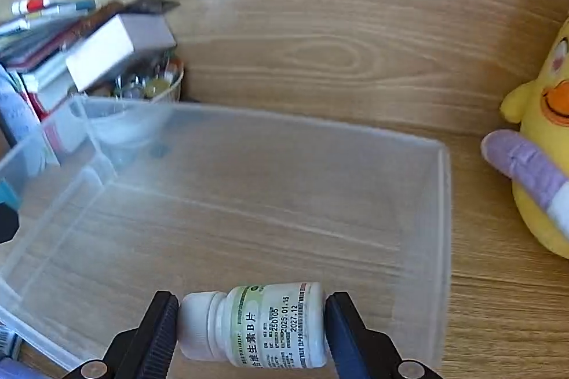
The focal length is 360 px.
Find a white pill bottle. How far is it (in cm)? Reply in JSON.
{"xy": [254, 324], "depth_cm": 10.7}
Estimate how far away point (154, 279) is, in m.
0.216
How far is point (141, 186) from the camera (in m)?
0.274
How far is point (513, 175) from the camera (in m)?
0.164
